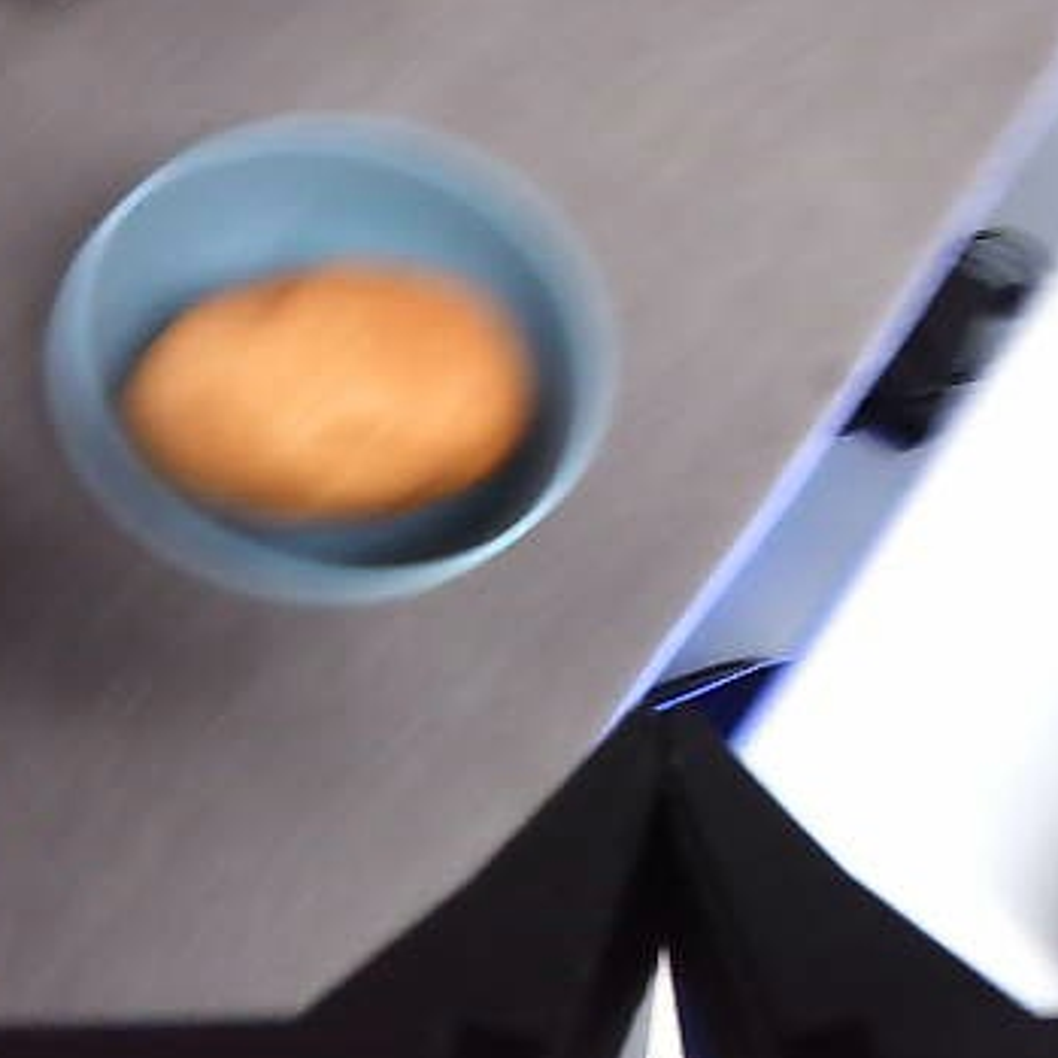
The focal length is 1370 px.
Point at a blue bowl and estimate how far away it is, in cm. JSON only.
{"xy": [268, 198], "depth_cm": 34.2}
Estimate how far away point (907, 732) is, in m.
0.38
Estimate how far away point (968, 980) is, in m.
0.08
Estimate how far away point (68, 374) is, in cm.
30.6
